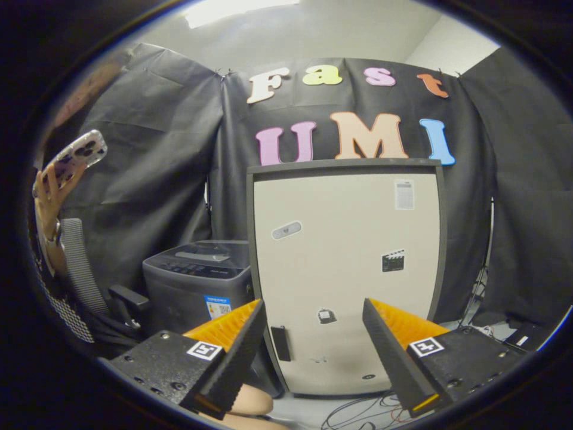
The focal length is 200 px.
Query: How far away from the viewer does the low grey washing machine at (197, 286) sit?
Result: about 44.7 cm
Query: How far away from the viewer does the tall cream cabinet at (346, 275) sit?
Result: about 35.1 cm
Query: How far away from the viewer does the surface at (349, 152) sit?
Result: about 74.3 cm
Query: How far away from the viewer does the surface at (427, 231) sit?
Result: about 31.2 cm
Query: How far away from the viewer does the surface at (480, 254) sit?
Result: about 58.8 cm
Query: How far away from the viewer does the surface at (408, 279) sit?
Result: about 31.8 cm
